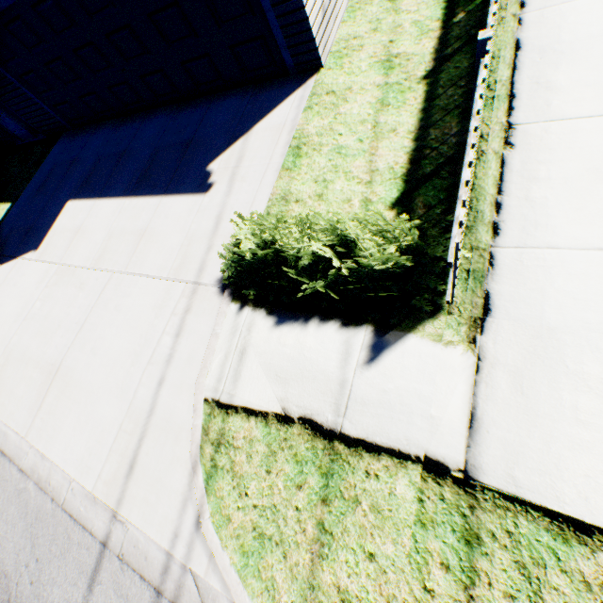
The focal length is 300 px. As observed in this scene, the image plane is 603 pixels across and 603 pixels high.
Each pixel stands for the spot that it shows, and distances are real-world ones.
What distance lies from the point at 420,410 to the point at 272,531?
76.5 inches

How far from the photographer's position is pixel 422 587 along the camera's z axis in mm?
2479

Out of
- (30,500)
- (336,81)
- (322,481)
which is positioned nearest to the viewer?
(322,481)

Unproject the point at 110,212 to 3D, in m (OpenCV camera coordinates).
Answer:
(-4.52, -2.11, 7.14)

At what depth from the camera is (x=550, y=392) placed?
8.70 feet

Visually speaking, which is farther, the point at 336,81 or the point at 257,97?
the point at 257,97

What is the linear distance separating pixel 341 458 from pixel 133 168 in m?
8.14

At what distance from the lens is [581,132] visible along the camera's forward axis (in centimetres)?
345

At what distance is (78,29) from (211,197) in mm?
5497

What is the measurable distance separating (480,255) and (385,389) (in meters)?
1.81

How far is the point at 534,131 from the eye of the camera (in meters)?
3.67

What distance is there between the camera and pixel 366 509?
9.30ft

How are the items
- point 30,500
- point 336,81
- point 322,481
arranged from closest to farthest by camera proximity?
1. point 322,481
2. point 30,500
3. point 336,81

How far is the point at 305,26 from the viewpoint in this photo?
5496mm

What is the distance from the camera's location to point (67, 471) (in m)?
4.51

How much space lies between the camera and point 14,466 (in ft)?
16.4

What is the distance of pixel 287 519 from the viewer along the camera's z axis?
10.0 ft

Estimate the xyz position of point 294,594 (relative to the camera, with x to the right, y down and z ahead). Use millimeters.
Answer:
(-65, 2717, 2791)

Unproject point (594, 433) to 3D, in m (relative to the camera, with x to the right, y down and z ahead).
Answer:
(2.38, 1.07, 2.44)

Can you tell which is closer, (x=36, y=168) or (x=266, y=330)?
(x=266, y=330)

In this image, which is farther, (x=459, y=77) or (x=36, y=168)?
(x=36, y=168)

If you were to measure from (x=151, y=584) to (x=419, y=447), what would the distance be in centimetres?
340

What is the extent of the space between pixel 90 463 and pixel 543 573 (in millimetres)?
5331
